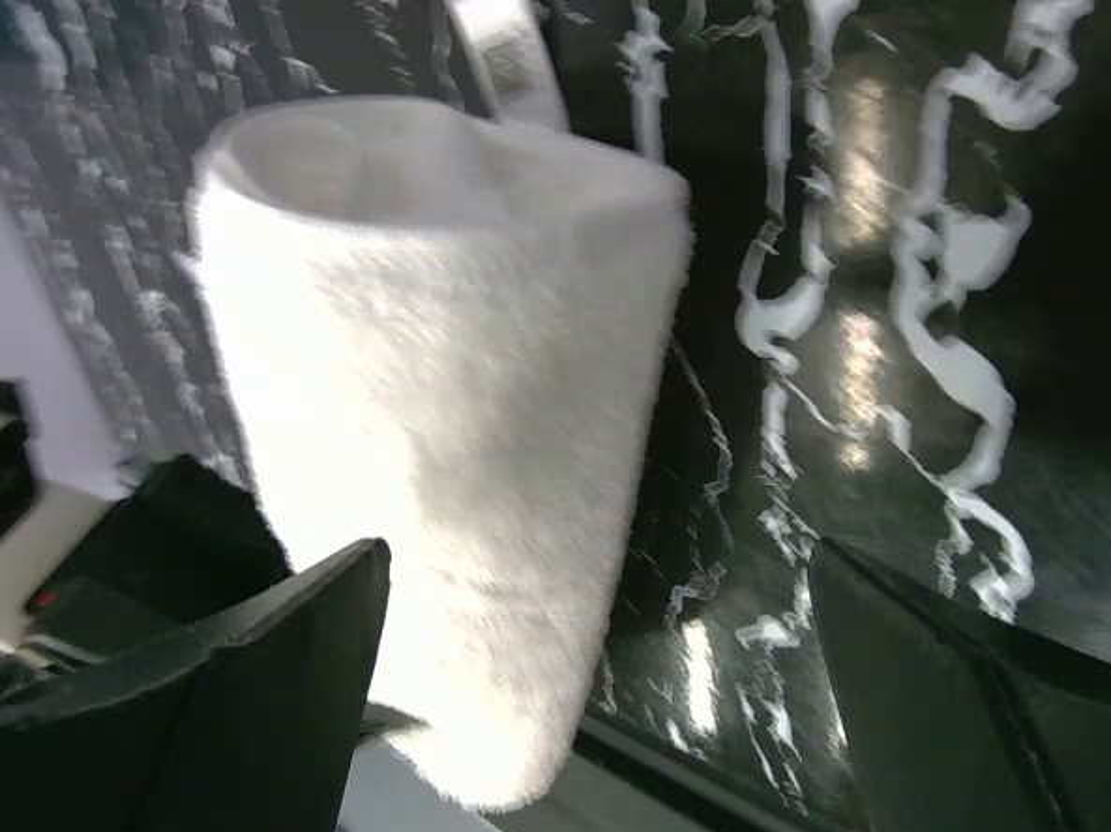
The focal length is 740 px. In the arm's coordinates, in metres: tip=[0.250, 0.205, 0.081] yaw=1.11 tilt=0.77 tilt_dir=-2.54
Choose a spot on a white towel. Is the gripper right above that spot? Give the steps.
White towel: at (439, 289)
Where the gripper would land: (773, 427)
Offset right in the image ≈ -0.033 m
Offset up in the image ≈ 0.050 m
Image right, in the arm's axes = (cos(yaw), sin(yaw)) = (cos(1.11), sin(1.11)) = (0.445, 0.896)
Image up, in the arm's axes = (-sin(yaw), cos(yaw)) = (-0.896, 0.445)
Move = offset right × image right + offset up × image up = -0.033 × (0.445, 0.896) + 0.050 × (-0.896, 0.445) = (-0.059, -0.007) m
New position = tip + move = (0.250, 0.205) + (-0.059, -0.007) = (0.191, 0.198) m
Length of the move = √((-0.059)² + (-0.007)²) = 0.059 m
Lined up (within 0.02 m)? 0.059 ≥ 0.02, so no
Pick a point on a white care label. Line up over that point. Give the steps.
White care label: at (521, 51)
Where the gripper would land: (773, 427)
Offset right in the image ≈ -0.082 m
Offset up in the image ≈ 0.087 m
Image right, in the arm's axes = (cos(yaw), sin(yaw)) = (cos(1.11), sin(1.11)) = (0.445, 0.896)
Image up, in the arm's axes = (-sin(yaw), cos(yaw)) = (-0.896, 0.445)
Move = offset right × image right + offset up × image up = -0.082 × (0.445, 0.896) + 0.087 × (-0.896, 0.445) = (-0.114, -0.035) m
New position = tip + move = (0.250, 0.205) + (-0.114, -0.035) = (0.136, 0.170) m
Length of the move = √((-0.114)² + (-0.035)²) = 0.119 m
Already lined up (within 0.02 m)? 0.119 ≥ 0.02, so no
